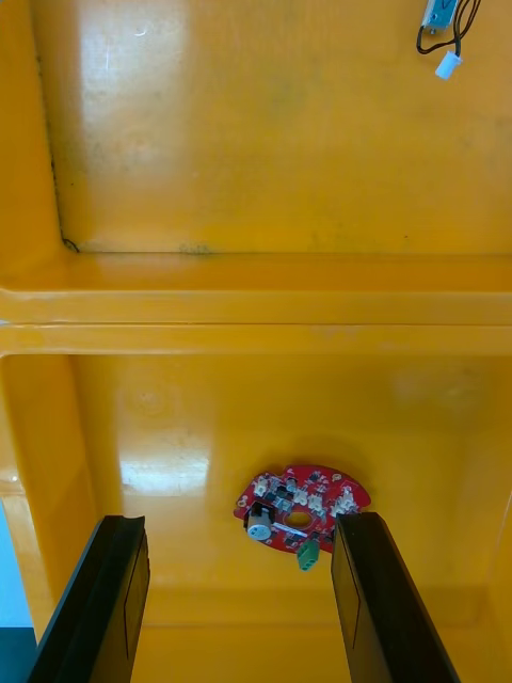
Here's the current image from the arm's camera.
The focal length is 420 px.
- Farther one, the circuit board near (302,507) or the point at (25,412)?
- Farther: the circuit board near (302,507)
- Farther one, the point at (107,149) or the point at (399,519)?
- Farther: the point at (399,519)
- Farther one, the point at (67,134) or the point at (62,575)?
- Farther: the point at (62,575)
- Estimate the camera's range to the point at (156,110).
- 0.210 meters.
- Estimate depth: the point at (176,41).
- The point at (176,41) sits about 0.200 meters away.
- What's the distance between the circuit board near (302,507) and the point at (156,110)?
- It's about 0.257 meters.
